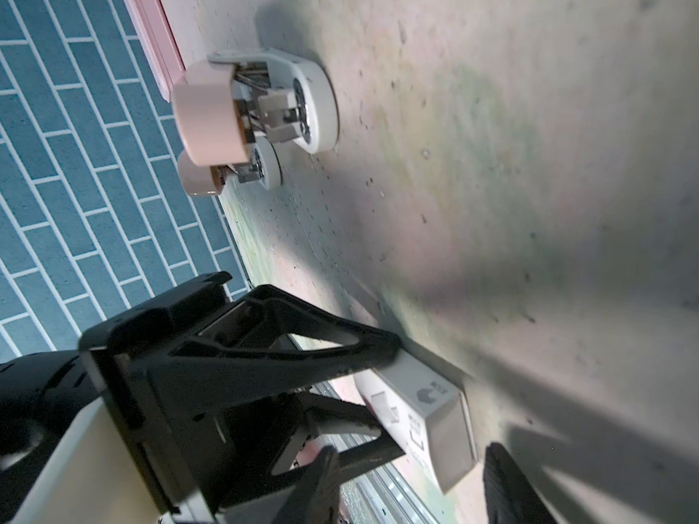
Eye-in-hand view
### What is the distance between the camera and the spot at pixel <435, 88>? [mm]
~71 millimeters

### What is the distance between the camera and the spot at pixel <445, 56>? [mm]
~65 millimeters

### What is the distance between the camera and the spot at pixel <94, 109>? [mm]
~673 millimeters

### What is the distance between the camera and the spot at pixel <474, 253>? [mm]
~76 millimeters

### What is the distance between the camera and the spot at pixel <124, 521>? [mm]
~114 millimeters

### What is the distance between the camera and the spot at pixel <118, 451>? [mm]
~120 millimeters

